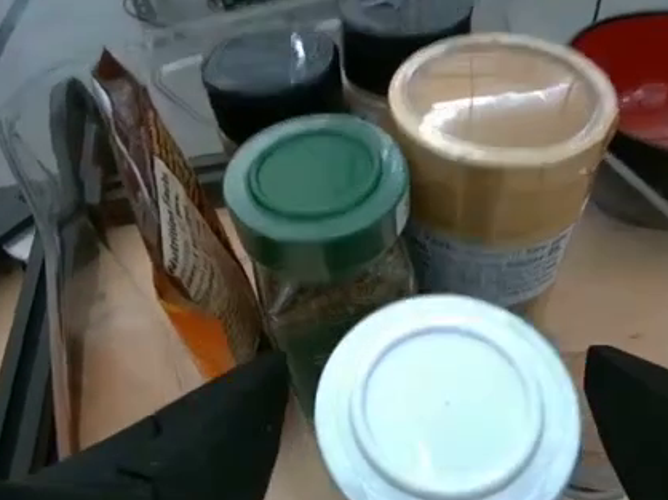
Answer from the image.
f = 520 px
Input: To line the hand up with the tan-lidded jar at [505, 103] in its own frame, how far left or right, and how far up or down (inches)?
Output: right by 0.8 inches, up by 2.0 inches
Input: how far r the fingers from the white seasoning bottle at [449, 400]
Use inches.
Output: 0.9 inches
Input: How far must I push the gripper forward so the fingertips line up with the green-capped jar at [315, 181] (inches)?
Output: 0.9 inches
